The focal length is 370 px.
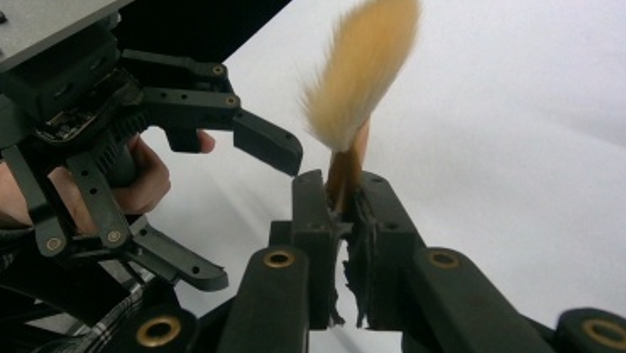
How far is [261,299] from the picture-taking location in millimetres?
61

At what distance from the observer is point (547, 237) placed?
0.654 feet

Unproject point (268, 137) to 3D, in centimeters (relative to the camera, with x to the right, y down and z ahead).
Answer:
(-2.2, -1.9, 18.3)

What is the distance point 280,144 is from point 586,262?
0.163m

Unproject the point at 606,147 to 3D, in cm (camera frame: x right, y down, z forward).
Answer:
(16.6, -1.6, 21.2)

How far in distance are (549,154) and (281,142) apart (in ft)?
0.535

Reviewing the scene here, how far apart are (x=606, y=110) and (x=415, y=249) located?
0.219 meters

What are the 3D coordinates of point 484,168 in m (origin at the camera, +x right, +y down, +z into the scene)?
(0.110, -0.005, 0.239)

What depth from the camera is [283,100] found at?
388 mm

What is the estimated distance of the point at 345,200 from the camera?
101 mm

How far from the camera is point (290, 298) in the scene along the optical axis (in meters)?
0.062

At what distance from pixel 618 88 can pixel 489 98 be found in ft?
0.232

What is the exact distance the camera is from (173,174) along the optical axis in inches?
15.94

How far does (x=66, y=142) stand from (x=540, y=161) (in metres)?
0.257

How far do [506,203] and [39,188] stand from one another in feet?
0.791

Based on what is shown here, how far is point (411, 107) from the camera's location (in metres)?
0.299

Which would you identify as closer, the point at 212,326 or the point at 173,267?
the point at 212,326

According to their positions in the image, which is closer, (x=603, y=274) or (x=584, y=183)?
(x=603, y=274)

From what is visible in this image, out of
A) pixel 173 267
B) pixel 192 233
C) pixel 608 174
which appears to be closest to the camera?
pixel 173 267

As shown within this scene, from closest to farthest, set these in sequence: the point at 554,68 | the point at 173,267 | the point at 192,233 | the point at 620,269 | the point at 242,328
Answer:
the point at 242,328 → the point at 173,267 → the point at 620,269 → the point at 554,68 → the point at 192,233

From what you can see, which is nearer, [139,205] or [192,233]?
[139,205]

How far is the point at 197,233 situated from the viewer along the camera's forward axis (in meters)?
0.333

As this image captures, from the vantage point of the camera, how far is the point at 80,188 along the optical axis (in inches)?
6.18
